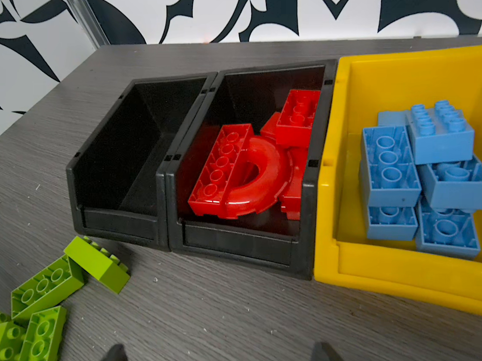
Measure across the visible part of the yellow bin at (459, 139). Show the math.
Real size ≈ 18.6 cm
Opposite edges: (431, 303), (476, 46)
Size in the image = sqrt((476 - 431)^2 + (303 - 46)^2) = 261 px
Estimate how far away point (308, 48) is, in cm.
44.0
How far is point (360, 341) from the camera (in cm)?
19.9
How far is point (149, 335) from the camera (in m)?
0.245
